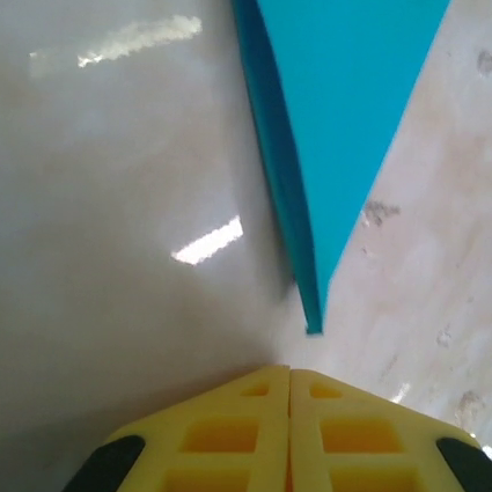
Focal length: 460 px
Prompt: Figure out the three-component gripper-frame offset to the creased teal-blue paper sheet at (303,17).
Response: Expressed in the hand's own frame, the displacement to the creased teal-blue paper sheet at (303,17) is 0.1 inches to the right, 2.7 inches up and 0.7 inches forward.

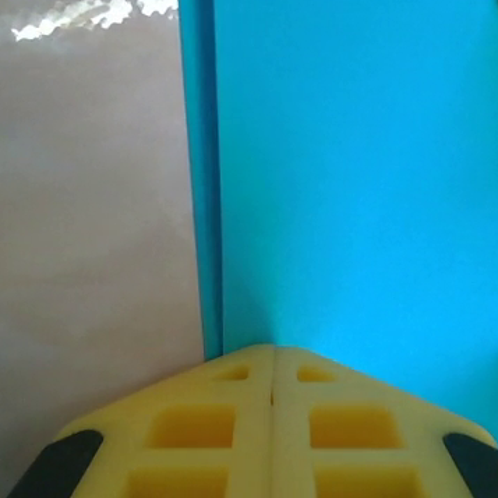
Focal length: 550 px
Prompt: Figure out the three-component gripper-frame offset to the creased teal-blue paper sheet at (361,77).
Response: Expressed in the hand's own frame, the displacement to the creased teal-blue paper sheet at (361,77) is 0.5 inches to the right, 2.0 inches up and 0.2 inches forward.

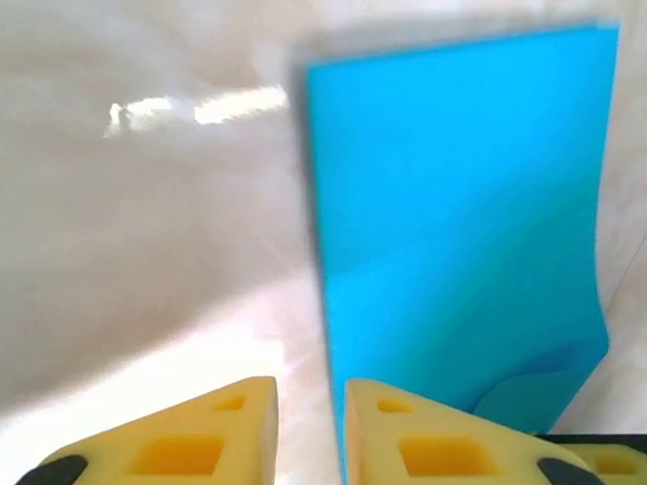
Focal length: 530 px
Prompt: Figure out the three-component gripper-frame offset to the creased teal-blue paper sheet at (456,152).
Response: Expressed in the hand's own frame, the displacement to the creased teal-blue paper sheet at (456,152) is 1.4 inches to the right, 1.1 inches up and 2.1 inches forward.

